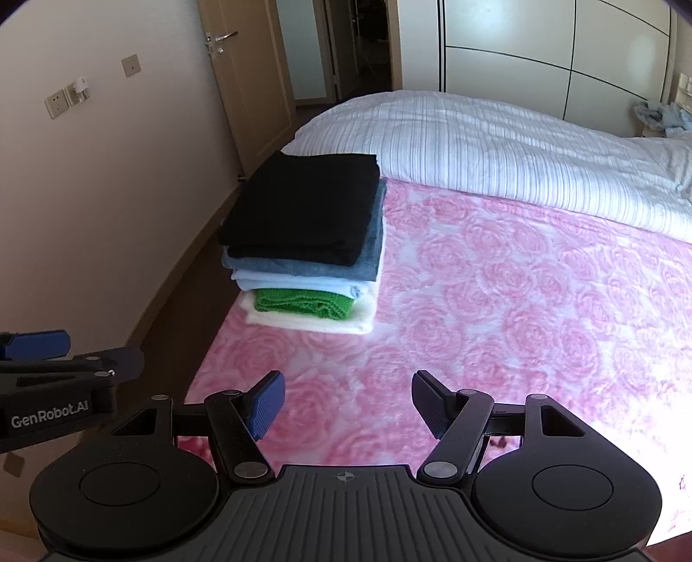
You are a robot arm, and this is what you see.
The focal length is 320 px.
**Please tell me whether the spot at pixel (347, 138) or the spot at pixel (167, 549) is farther from the camera.**
The spot at pixel (347, 138)

**Is the spot at pixel (180, 109) at a shallower depth than the spot at pixel (411, 56)? Write 1 for yes and 0 for no.**
1

**Given 20 centimeters, is the spot at pixel (299, 443) nearer the camera than that? Write 1 for yes and 0 for no.**
0

**How far off is the spot at pixel (440, 258) from whoever took this picture? Measure in cm.**
63.1 centimeters

